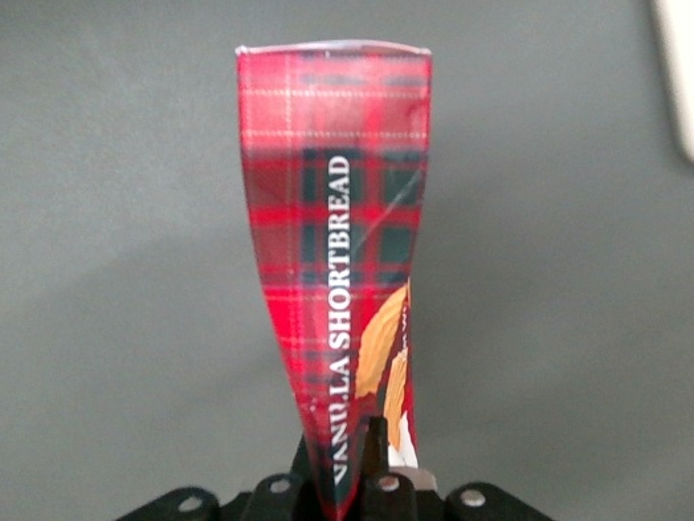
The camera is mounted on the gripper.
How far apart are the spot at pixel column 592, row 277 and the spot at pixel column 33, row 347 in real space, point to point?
about 38.6 cm
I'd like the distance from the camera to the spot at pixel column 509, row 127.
about 34.7 cm
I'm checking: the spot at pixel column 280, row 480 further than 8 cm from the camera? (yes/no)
yes
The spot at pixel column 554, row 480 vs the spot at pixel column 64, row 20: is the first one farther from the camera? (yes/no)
yes
